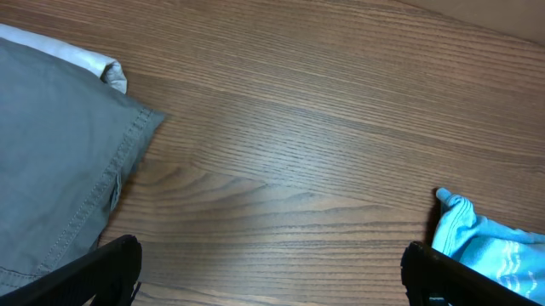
**Question:** If this picture were projected onto a screen, which side would the cloth at (x=500, y=250) be on for the audience in front: left or right?
**Answer:** right

**Question:** Measuring x from the photo's centre, increasing to the left, is the grey garment at (x=77, y=127)'s horizontal error positive or negative?
**Answer:** positive

**Question:** Would cropping away the right half of this picture keep the part of the grey garment at (x=77, y=127) in view?
**Answer:** yes

